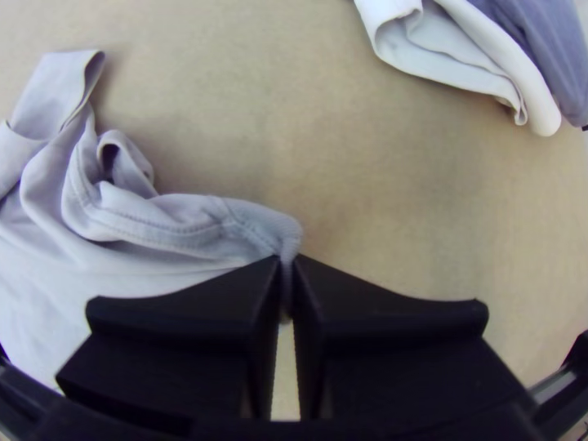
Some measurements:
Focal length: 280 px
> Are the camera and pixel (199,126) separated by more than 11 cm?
Yes.
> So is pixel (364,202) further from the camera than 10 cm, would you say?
Yes.
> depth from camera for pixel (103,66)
Roughly 12.7 cm.
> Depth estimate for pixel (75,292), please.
Roughly 12.0 cm.
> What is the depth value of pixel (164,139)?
Roughly 13.7 cm.
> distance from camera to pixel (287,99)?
Roughly 14.3 cm.
